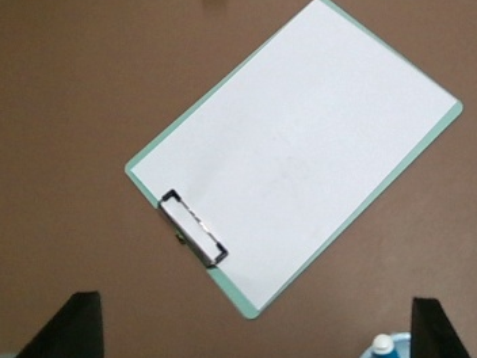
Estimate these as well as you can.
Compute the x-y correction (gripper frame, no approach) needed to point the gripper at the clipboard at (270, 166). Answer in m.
0.013m left and 0.037m down
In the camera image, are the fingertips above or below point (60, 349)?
above
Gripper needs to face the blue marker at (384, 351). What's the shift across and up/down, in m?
0.075m right and 0.128m down
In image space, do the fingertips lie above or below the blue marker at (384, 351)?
above
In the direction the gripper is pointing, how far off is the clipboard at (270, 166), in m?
0.393m
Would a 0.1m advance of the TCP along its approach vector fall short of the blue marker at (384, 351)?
yes
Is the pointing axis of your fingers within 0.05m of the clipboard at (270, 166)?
yes
